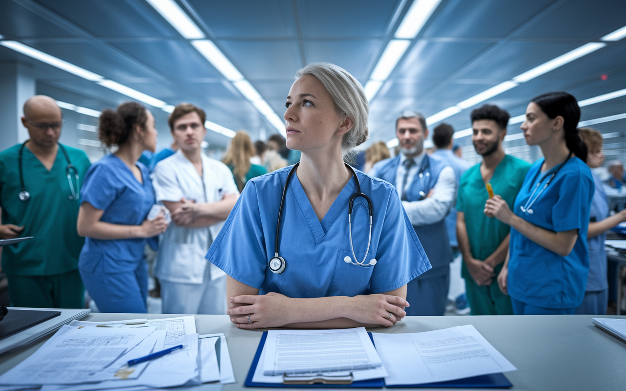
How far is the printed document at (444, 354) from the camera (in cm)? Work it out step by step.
Edge pixels: (385, 379), (516, 368)
Physical size across the line of sight ~ 32.3 cm
Apparent size = sqrt((516 - 385)**2 + (379 - 368)**2) = 131 px
Focal length ~ 330 px
Depth = focal length * physical size / apparent size = 330 * 32.3 / 131 = 81.4 cm
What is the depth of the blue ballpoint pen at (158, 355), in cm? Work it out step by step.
Edge pixels: (127, 364), (182, 346)
Physical size across the line of sight ~ 13.7 cm
Apparent size = sqrt((182 - 127)**2 + (364 - 346)**2) = 58 px
Depth = focal length * physical size / apparent size = 330 * 13.7 / 58 = 77.9 cm
